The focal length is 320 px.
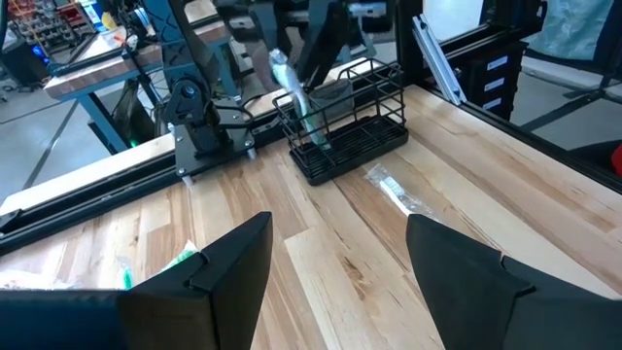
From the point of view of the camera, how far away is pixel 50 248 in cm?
44.8

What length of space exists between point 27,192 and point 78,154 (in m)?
2.611

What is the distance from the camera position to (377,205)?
14.35 inches

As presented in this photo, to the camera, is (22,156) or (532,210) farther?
(22,156)

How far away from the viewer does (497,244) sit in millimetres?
293

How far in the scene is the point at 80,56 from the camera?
1.420 metres

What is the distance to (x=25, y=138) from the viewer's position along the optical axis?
3.325m

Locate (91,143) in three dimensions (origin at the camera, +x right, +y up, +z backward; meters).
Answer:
(-1.996, 0.314, -2.820)

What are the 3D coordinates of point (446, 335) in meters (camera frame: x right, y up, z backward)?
(0.035, -0.041, -0.081)

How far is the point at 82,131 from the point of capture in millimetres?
3089

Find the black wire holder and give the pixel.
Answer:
[351,131]

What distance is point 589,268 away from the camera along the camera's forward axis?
257 millimetres

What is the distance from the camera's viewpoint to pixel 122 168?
561 mm

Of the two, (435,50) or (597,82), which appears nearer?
(435,50)

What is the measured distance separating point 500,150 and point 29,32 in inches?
223.00

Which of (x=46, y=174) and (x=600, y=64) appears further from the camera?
(x=46, y=174)

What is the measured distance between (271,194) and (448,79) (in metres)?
0.320

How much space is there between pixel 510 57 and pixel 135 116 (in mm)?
1845
